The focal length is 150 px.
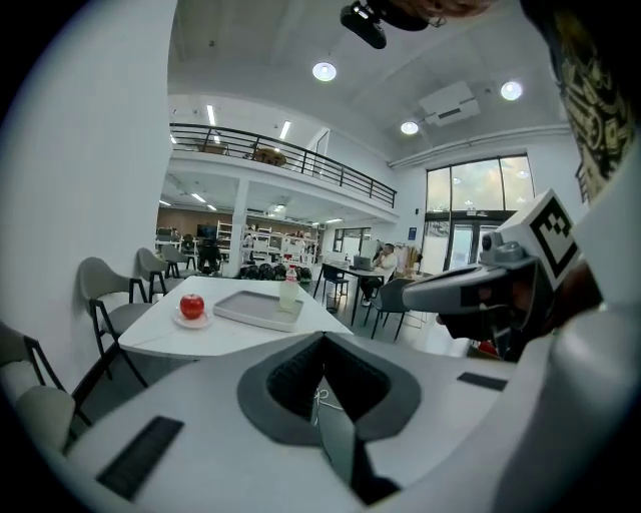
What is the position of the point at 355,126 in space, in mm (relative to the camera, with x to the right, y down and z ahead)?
(1119, -4222, 3902)

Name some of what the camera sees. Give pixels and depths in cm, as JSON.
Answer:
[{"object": "bottle", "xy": [289, 298], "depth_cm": 57.9}]

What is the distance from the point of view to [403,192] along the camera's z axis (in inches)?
190.54

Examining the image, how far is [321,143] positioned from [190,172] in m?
3.879

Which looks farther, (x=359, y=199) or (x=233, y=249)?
(x=359, y=199)

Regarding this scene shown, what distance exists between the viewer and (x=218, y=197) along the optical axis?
482.2cm

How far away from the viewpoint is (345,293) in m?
3.232

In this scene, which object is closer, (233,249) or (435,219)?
(233,249)

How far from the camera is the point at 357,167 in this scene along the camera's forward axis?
172.08 inches

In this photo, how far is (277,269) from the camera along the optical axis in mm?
3489

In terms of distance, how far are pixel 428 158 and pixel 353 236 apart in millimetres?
4124

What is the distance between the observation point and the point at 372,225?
591.9 centimetres

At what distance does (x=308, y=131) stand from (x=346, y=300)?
18.190 ft

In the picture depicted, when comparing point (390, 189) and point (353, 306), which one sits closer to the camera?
point (353, 306)

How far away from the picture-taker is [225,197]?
479.7 centimetres

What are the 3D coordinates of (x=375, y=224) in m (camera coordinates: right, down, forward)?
(2.218, -1.329, 5.841)

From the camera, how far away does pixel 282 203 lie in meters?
5.057

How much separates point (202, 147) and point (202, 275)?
310.1 cm
